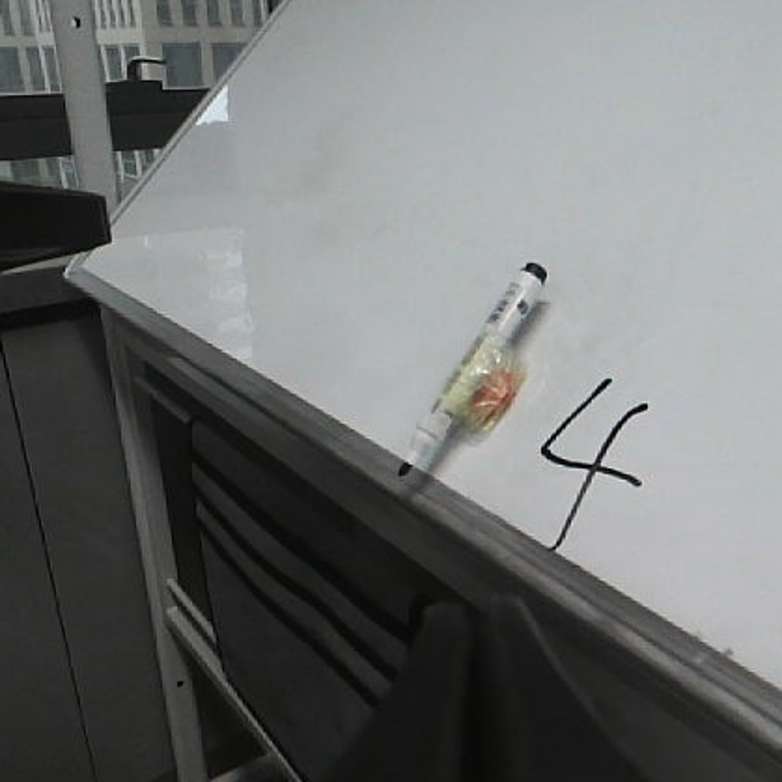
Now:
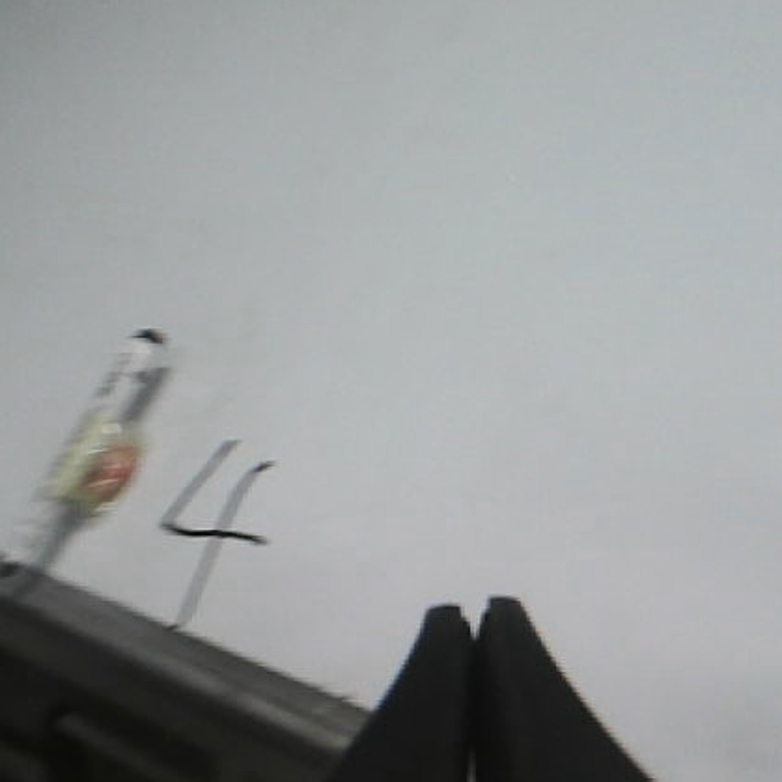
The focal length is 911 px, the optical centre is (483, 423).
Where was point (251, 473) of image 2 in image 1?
[625, 413]
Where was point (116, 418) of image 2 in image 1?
[499, 345]
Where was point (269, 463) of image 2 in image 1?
[643, 406]
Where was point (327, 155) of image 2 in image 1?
[729, 87]
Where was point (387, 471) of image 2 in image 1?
[776, 425]
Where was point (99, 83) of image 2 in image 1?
[497, 16]
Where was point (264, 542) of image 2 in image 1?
[636, 481]
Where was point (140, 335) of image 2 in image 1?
[525, 268]
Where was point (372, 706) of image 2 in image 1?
[748, 662]
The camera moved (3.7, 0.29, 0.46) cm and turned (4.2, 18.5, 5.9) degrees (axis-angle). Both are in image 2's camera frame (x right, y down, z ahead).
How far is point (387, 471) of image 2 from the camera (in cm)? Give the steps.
In image 1: (776, 425)
Lens distortion: small
With the camera's turn undone = (776, 425) rotated by (-4.2, -18.5, -5.9) degrees = (475, 477)
Shift in x = 475 - 387 = 88 px
Pixels from centre = 475 - 483 = -8 px
Depth = (focal length × move right - pixels from centre × move ahead) / shift = (911 × 3.7 - (-8) × 0.46) / 88 = (3370.7 - (-3.68)) / 88 = 3374.38 / 88 = 38.3 cm
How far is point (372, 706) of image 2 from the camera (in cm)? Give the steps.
In image 1: (748, 662)
Lens distortion: small
With the camera's turn undone = (748, 662) rotated by (-4.2, -18.5, -5.9) degrees = (475, 710)
Shift in x = 475 - 372 = 103 px
Pixels from centre = 475 - 483 = -8 px
Depth = (focal length × move right - pixels from centre × move ahead) / shift = (911 × 3.7 - (-8) × 0.46) / 103 = (3370.7 - (-3.68)) / 103 = 3374.38 / 103 = 32.8 cm
